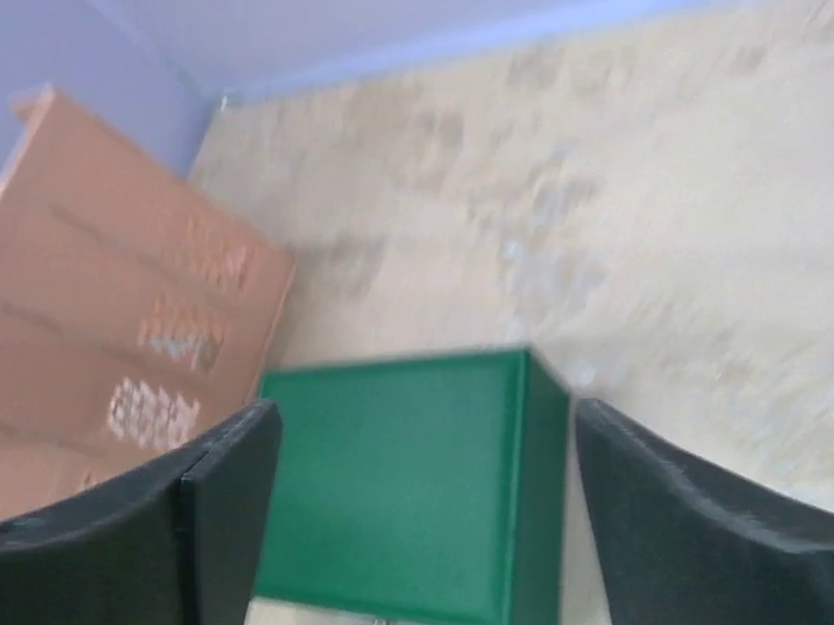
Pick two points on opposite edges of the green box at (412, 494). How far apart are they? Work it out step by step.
Real size ≈ 16.3 cm
Opposite edges: (409, 621), (417, 359)
Apparent size = √((417 - 409)² + (621 - 359)²) = 262 px
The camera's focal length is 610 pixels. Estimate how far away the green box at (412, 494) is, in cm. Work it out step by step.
Distance = focal length × real size / apparent size = 610 × 16.3 / 262 = 38.0 cm
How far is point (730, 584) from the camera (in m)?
0.072
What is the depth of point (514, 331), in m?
0.498
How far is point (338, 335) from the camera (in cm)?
59.2
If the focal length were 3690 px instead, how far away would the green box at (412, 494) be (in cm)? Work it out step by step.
Distance = focal length × real size / apparent size = 3690 × 16.3 / 262 = 229.6 cm
